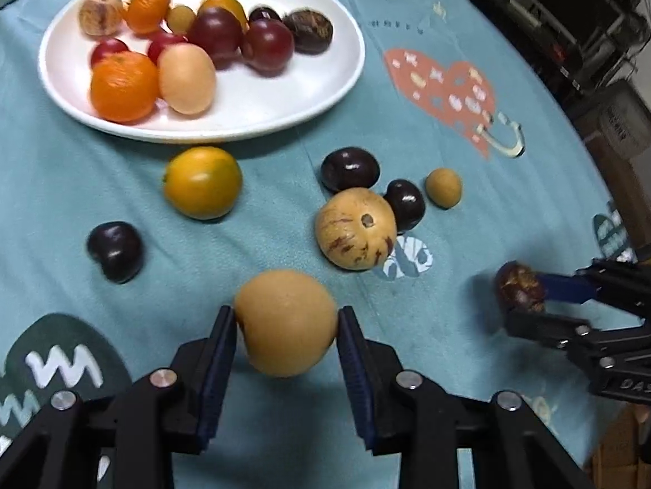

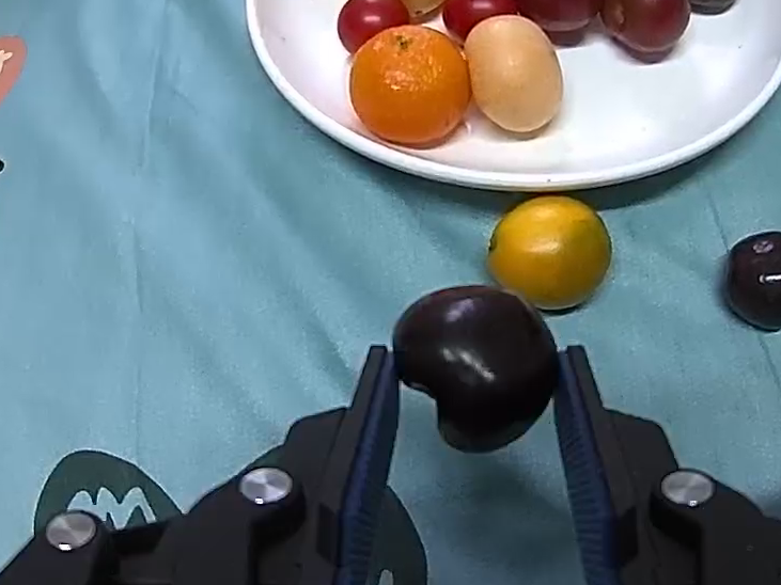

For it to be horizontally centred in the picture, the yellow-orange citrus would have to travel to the left.
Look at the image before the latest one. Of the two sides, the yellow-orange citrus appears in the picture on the left.
